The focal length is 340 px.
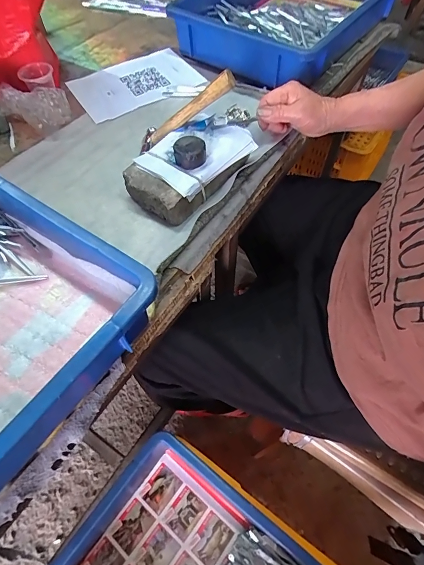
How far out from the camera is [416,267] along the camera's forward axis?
232 millimetres

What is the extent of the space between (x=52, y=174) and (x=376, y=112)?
428 mm

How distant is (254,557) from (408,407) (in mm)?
284

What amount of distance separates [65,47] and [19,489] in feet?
2.262

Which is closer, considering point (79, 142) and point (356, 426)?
point (356, 426)

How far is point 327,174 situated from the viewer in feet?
3.065

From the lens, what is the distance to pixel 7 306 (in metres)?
0.349

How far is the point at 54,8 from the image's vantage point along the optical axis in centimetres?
66.2

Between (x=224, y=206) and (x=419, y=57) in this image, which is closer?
(x=224, y=206)

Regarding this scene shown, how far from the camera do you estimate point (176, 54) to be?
59.8 centimetres

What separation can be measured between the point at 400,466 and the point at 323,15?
744mm

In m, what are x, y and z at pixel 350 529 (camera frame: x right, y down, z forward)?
(0.281, 0.502, 0.680)

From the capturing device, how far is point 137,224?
41.5cm

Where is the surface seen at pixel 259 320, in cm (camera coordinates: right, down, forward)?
(5.8, 4.7, 40.8)

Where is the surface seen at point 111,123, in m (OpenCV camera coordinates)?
(-0.155, -0.244, 0.514)

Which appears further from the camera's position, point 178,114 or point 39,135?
point 39,135

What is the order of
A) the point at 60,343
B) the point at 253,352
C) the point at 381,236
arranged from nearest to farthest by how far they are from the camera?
the point at 381,236
the point at 60,343
the point at 253,352

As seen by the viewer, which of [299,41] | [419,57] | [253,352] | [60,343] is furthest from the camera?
[419,57]

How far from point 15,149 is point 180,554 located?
61.5cm

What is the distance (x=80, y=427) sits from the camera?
31.1cm

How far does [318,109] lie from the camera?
429mm

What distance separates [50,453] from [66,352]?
0.088 m

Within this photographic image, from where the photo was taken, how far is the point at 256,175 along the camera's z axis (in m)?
0.455
